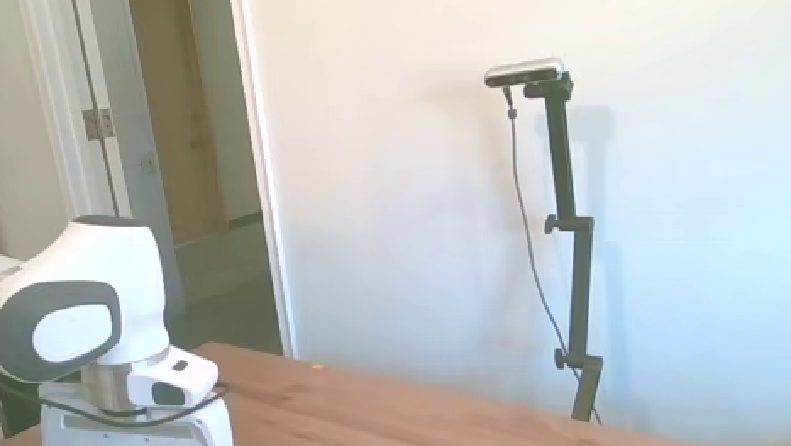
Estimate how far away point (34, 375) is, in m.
0.546
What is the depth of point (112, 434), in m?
0.669
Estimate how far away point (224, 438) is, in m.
0.657
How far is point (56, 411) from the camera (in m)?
0.677
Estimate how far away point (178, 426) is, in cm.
65.0
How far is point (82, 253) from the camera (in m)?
0.580
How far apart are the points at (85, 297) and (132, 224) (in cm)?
8.8
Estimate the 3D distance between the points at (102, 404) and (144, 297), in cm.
11.2
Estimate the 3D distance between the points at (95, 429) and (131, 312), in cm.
14.7
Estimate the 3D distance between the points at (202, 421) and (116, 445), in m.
0.107
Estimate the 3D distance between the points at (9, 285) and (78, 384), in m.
0.171
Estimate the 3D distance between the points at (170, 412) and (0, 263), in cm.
20.6
